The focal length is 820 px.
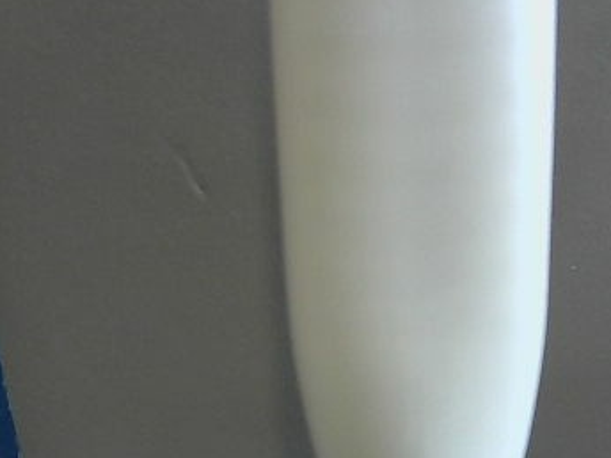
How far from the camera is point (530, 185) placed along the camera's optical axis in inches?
4.37

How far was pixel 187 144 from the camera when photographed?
0.873ft

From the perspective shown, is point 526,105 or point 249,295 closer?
point 526,105

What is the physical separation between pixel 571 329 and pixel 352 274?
0.643 feet

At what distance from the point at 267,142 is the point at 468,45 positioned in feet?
0.539

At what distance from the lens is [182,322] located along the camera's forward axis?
28.2cm

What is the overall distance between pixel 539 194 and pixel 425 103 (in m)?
0.023

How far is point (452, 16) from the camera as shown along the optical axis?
0.104m

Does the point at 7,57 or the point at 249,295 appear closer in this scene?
the point at 7,57

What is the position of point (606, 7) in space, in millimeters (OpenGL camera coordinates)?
(93, 68, -253)

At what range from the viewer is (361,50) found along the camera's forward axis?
10.6 cm

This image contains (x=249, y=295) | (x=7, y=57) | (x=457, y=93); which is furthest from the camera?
(x=249, y=295)

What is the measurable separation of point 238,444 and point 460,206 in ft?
0.690

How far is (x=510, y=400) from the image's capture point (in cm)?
11.1

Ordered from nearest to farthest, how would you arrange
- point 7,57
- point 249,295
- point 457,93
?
point 457,93 → point 7,57 → point 249,295

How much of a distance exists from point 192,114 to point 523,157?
169 mm

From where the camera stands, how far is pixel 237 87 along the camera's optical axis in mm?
261

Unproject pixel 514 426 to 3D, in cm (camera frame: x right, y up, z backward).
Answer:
(2.9, -2.8, -11.2)

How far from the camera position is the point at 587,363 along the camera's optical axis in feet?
0.935

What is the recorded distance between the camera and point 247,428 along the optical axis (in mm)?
293

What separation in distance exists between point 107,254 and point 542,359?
0.154 metres

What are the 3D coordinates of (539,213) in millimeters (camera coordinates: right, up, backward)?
(33, 2, -114)
